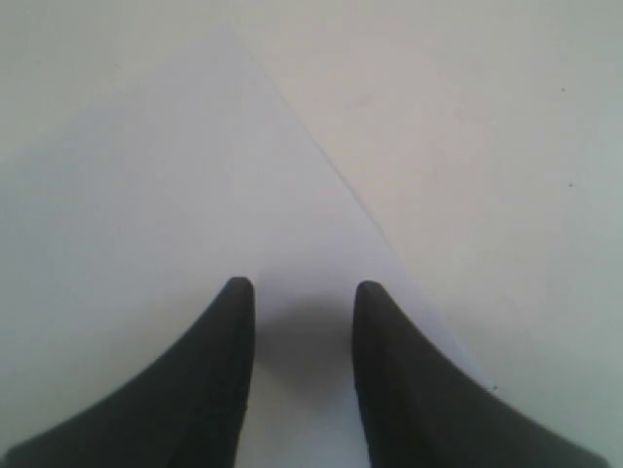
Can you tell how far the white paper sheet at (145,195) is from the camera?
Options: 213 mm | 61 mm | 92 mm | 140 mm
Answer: 140 mm
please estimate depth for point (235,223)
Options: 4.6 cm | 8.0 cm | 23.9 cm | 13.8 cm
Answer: 13.8 cm
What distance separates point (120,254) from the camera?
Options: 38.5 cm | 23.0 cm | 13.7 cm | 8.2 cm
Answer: 13.7 cm
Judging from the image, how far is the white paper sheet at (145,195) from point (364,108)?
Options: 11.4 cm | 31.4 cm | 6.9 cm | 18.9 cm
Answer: 6.9 cm
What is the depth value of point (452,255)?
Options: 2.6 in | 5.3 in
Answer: 5.3 in
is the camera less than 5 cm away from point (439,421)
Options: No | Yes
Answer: No
